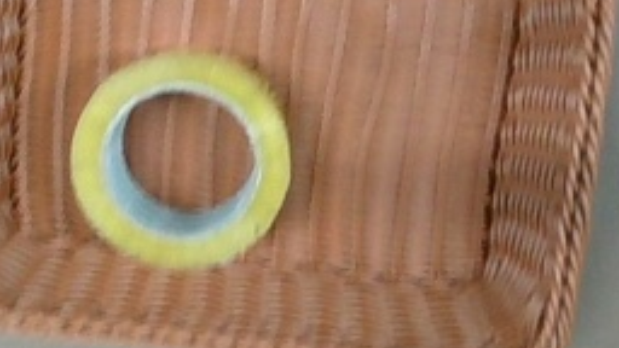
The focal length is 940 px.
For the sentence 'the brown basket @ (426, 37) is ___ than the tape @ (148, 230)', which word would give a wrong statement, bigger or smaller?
smaller
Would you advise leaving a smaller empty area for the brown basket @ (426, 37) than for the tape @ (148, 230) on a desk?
no
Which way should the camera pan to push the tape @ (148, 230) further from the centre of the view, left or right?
right
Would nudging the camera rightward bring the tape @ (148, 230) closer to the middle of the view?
no
